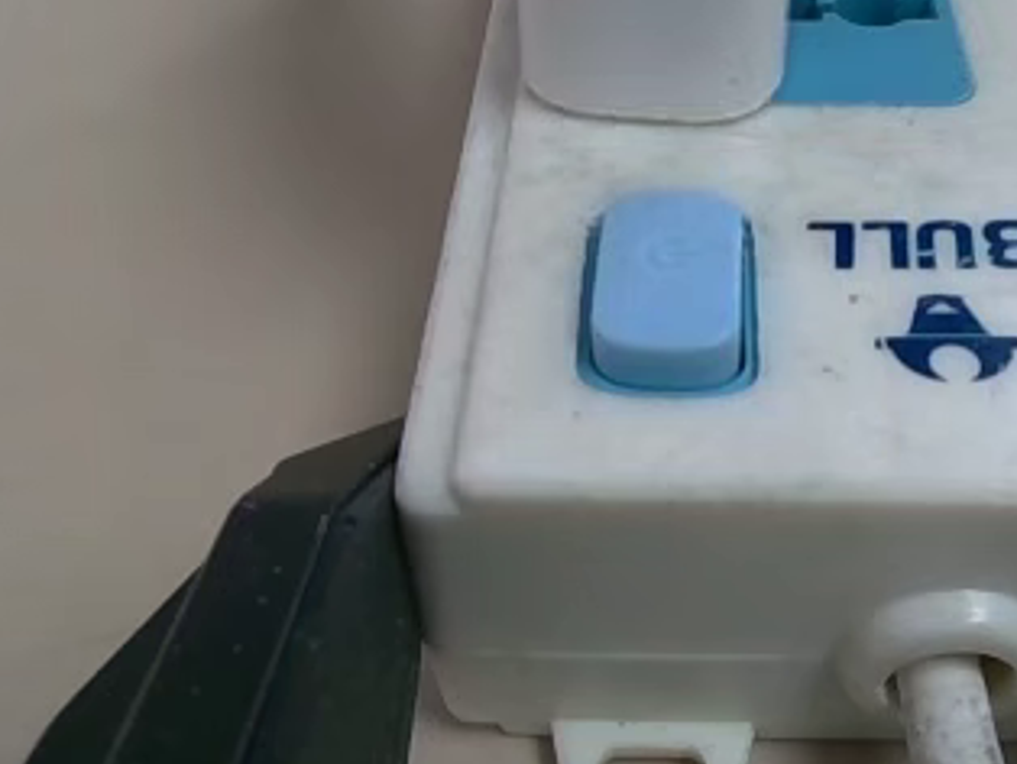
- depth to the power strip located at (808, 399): 9 cm.
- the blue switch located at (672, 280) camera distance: 9 cm.
